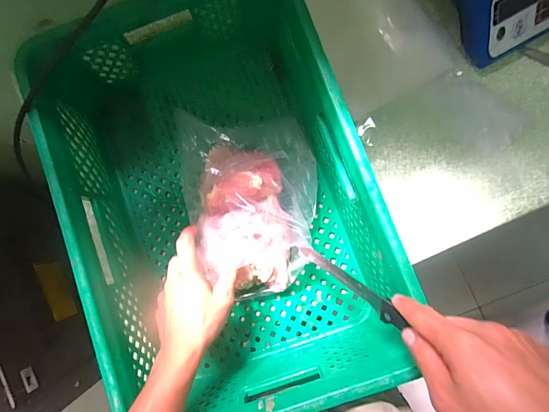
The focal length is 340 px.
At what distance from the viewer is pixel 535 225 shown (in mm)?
1272

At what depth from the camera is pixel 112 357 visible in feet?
1.196

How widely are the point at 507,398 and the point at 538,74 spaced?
525 mm

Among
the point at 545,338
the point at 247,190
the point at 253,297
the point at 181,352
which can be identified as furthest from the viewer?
the point at 545,338

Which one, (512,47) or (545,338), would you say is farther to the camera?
(545,338)

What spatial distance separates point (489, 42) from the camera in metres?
0.509

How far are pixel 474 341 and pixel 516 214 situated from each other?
1.176ft

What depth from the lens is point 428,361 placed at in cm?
28.7

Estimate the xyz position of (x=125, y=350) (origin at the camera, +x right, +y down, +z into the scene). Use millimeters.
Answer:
(-179, 173, 390)

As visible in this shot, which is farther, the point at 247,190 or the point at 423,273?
the point at 423,273

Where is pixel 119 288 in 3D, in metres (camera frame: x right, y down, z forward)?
(-0.203, 0.108, 0.425)

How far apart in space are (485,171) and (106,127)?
608 millimetres

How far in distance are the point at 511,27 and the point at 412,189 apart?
0.265 meters

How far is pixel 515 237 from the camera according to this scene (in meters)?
1.271

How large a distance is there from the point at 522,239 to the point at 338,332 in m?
1.098

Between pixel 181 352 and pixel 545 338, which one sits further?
pixel 545 338

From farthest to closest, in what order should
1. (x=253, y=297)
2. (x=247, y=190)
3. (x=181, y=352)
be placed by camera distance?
(x=253, y=297) > (x=247, y=190) > (x=181, y=352)

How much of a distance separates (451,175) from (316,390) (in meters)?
0.375

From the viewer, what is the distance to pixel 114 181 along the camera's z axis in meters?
0.533

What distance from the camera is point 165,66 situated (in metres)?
0.547

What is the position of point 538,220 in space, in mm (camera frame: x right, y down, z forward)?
(929, 52, 1265)

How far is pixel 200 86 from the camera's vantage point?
21.75 inches

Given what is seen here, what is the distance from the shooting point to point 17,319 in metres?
0.670
